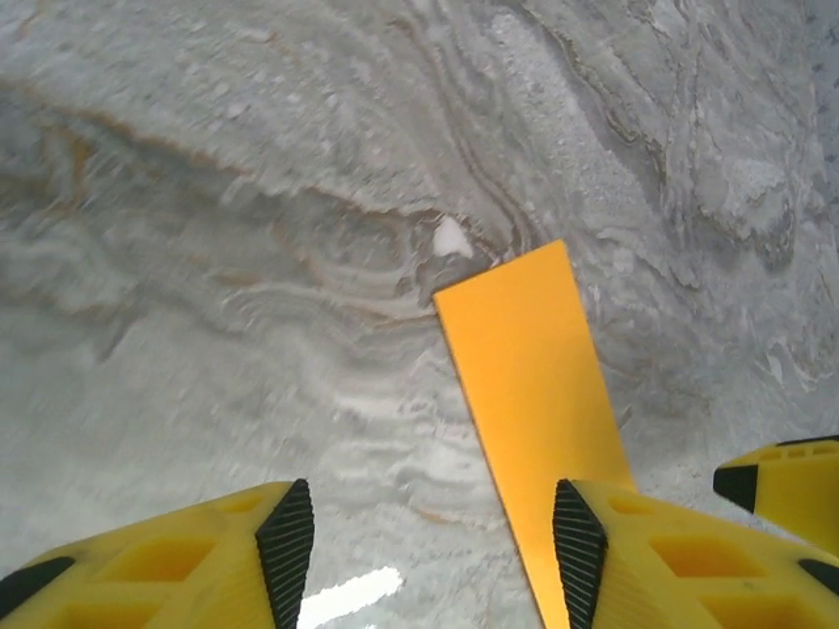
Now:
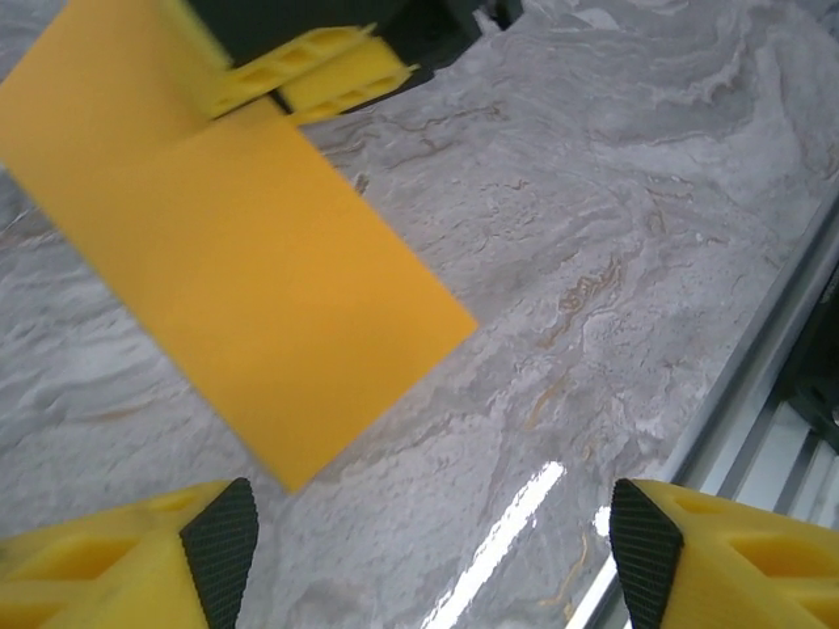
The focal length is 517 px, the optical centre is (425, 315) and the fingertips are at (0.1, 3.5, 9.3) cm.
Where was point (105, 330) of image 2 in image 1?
[459, 439]
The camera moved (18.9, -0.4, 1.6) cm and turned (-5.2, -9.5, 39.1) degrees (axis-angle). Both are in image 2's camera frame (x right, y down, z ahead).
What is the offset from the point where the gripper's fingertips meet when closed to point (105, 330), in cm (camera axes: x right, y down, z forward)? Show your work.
Match in image 1: (459, 439)
Lens distortion: small
Corrected for the turn = (459, 439) rotated by (5.2, 9.5, -39.1) degrees = (597, 319)
Parallax in x = 597 - 105 = 492 px
Pixels from centre = 597 - 425 = 172 px
Depth = (focal length * move right - pixels from centre * move ahead) / parallax = (517 * 18.9 - 172 * 1.6) / 492 = (9771.3 - 275.2) / 492 = 9496.1 / 492 = 19.3 cm
Right of the camera ≈ -12.1 cm
Down from the camera ≈ 0.6 cm
From the fingertips = (right, down, depth) - fingertips = (-12.1, 0.6, 19.3) - (0.1, 3.5, 9.3) = (-12.2, -2.9, 10.0) cm
Would the fingertips close on that exact spot? no
